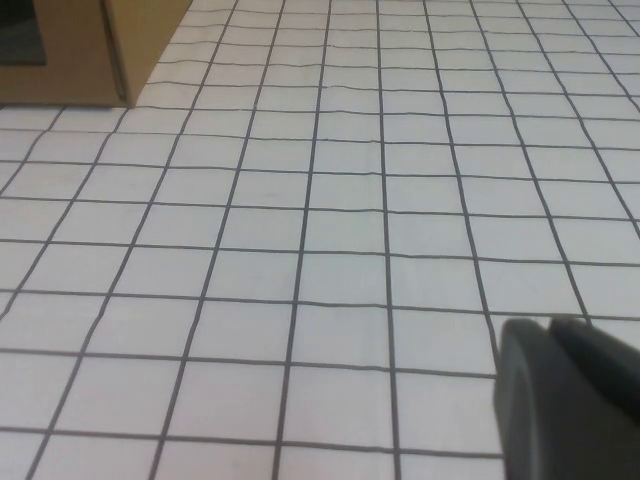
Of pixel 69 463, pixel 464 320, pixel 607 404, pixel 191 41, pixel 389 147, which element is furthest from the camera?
pixel 191 41

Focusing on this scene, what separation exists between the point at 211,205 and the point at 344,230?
0.281ft

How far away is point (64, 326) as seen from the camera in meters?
0.302

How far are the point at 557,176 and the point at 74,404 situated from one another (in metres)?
0.315

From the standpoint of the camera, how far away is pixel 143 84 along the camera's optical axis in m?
0.495

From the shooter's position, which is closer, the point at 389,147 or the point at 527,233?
the point at 527,233

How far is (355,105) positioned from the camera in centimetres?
47.0

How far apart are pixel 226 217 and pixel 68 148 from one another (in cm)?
14.3

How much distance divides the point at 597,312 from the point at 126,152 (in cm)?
31.3

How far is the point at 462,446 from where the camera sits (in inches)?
9.86

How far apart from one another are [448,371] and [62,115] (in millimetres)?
350

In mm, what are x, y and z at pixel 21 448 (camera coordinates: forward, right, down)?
(251, -120, 83)

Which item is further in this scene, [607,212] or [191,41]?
[191,41]

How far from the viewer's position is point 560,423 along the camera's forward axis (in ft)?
0.234

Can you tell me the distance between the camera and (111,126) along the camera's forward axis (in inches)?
17.75

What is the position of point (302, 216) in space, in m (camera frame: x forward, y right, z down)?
(0.367, -0.006, -0.018)

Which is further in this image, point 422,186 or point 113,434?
point 422,186

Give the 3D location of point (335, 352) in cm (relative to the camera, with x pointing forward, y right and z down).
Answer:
(28.8, 1.1, 5.1)

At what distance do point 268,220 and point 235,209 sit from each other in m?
0.024

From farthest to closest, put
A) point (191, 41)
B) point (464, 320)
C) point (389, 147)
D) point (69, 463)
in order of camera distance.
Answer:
1. point (191, 41)
2. point (389, 147)
3. point (464, 320)
4. point (69, 463)

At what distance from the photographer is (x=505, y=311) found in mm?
307

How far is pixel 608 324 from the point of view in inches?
11.80

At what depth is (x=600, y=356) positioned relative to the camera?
94mm
